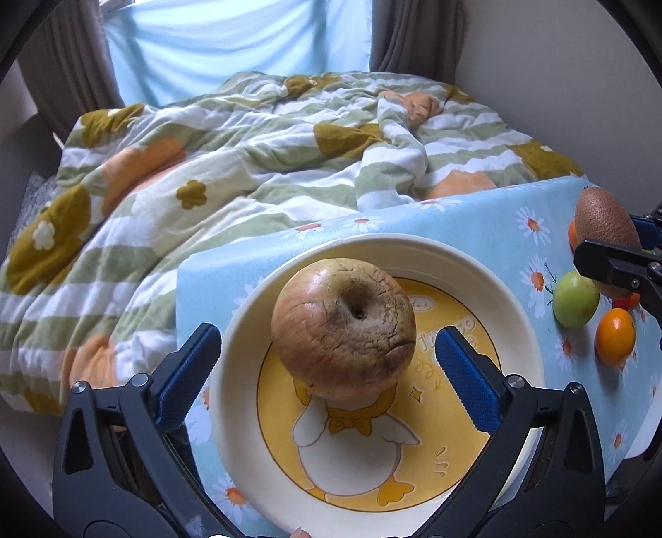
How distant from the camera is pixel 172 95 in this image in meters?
0.916

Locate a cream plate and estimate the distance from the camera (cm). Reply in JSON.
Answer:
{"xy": [468, 265], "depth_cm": 15.2}

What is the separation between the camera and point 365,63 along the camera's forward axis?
1.116m

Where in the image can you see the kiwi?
[606, 222]

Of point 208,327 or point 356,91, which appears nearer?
point 208,327

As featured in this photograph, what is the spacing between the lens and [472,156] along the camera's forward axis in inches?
22.07

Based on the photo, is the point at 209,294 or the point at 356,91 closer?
the point at 209,294

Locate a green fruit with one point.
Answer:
(576, 299)

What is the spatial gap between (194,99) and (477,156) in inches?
42.20

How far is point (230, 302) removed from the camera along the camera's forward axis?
0.580 ft

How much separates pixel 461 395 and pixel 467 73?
1420 millimetres

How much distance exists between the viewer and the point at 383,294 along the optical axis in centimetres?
11.4

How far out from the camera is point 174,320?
30.9 cm

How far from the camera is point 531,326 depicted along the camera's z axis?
4.86 inches

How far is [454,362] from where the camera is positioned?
0.286 ft

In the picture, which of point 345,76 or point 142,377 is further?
point 345,76

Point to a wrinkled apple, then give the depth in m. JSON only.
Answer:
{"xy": [344, 329], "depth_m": 0.099}

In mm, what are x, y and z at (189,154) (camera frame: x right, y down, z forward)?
(-366, -257, 558)

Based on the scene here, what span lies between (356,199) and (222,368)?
0.358 metres

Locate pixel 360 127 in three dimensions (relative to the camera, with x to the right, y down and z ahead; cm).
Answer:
(8.6, -34.6, 63.9)

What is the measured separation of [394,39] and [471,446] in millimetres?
1418
